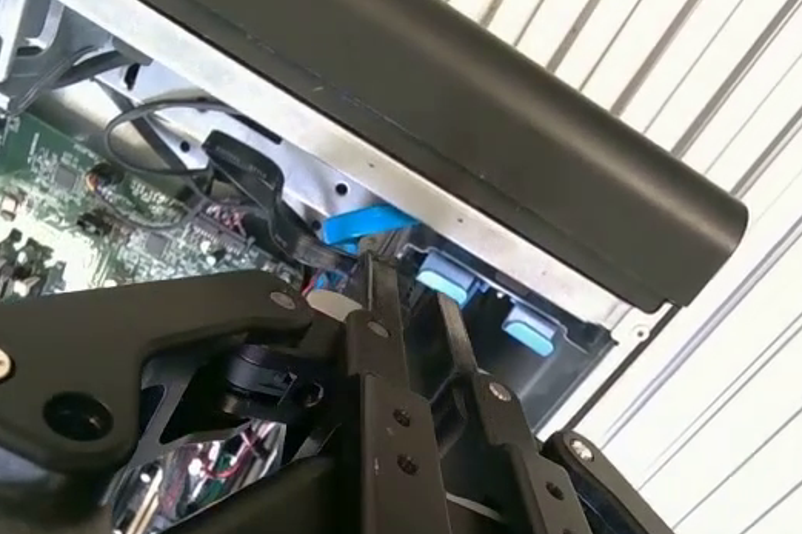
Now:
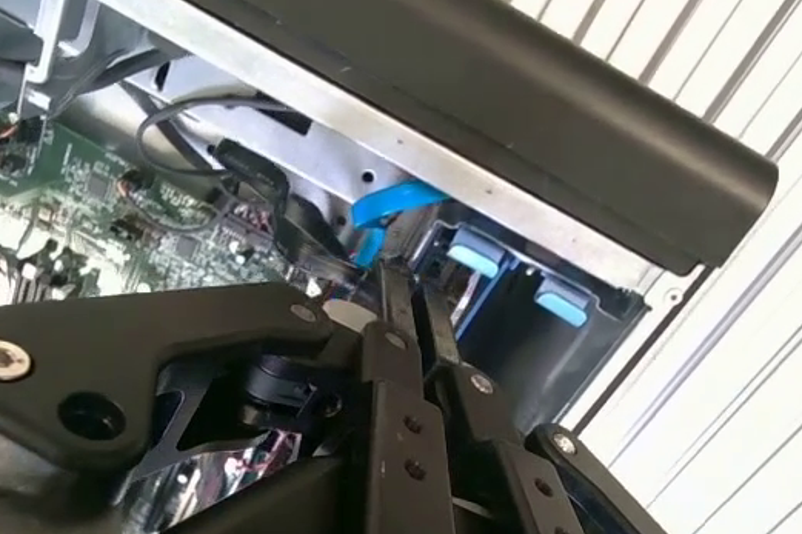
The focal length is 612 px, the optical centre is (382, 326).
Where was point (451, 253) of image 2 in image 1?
[420, 277]
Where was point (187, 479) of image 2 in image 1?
[150, 478]
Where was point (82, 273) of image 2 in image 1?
[47, 265]
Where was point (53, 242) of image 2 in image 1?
[17, 232]
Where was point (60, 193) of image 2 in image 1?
[26, 183]
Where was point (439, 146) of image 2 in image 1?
[411, 172]
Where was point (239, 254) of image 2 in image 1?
[210, 255]
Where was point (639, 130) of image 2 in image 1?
[614, 166]
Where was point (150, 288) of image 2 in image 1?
[117, 284]
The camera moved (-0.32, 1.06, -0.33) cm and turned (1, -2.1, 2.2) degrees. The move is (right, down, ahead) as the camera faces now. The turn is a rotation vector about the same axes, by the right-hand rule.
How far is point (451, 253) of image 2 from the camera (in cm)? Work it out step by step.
Same point in image 1: (420, 277)
Lens distortion: small
Without the rotation = (420, 277) rotated by (-1, 2.1, -2.2) degrees = (441, 286)
Parallax in y = 286 - 253 = 33 px
Pixels from centre = 286 - 326 = -40 px
Depth = (focal length * move down - pixels from centre * move ahead) / parallax = (612 * 1.06 - (-40) * (-0.33)) / 33 = (648.72 - 13.2) / 33 = 635.52 / 33 = 19.3 cm
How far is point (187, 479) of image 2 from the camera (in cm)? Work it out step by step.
Same point in image 1: (150, 478)
Lens distortion: small
Without the rotation = (150, 478) rotated by (-1, 2.1, -2.2) degrees = (180, 496)
Parallax in y = 496 - 479 = 17 px
Pixels from centre = 496 - 326 = 170 px
Depth = (focal length * move down - pixels from centre * move ahead) / parallax = (612 * 1.06 - 170 * (-0.33)) / 17 = (648.72 - (-56.1)) / 17 = 704.82 / 17 = 41.5 cm
